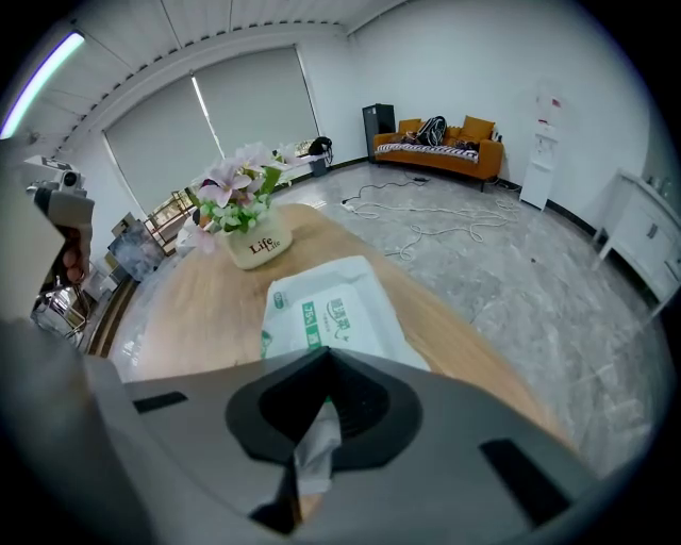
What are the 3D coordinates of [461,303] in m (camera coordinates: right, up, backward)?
(0.553, -0.146, -0.581)

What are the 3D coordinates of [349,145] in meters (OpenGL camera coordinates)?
(0.318, 2.549, -2.774)

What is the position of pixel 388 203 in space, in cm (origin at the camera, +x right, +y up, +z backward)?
(50.4, 61.0, -136.6)

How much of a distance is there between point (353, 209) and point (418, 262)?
864 mm

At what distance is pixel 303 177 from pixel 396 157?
1708mm

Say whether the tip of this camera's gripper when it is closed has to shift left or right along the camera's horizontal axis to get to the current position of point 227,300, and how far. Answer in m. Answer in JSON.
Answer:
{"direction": "left", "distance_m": 0.167}

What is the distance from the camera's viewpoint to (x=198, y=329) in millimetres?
198

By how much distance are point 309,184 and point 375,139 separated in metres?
1.325

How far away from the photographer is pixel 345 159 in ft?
9.596

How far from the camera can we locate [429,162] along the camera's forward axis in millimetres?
1576

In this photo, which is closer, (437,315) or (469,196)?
(437,315)

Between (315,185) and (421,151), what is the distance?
1599mm

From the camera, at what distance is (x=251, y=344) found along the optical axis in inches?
6.61

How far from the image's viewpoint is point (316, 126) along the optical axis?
94.57 inches

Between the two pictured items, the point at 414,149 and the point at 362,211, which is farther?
the point at 414,149

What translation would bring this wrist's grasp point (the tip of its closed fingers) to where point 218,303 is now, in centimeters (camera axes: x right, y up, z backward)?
(-18.4, -0.3, -12.3)

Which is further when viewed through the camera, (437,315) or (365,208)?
(365,208)

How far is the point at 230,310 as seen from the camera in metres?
0.214

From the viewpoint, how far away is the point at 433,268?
0.753 m

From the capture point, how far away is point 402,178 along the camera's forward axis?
6.002 feet

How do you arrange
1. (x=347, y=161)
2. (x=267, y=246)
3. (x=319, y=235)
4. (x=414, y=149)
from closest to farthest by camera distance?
(x=267, y=246)
(x=319, y=235)
(x=414, y=149)
(x=347, y=161)

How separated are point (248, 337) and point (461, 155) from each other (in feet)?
7.133

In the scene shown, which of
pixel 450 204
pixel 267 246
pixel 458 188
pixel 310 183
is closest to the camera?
pixel 267 246

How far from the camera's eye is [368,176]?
2.139m

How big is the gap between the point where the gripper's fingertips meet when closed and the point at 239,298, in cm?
18.6

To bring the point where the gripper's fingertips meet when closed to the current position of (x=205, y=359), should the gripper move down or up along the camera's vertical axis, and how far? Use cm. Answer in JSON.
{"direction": "down", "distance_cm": 6.4}

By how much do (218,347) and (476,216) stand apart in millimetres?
1589
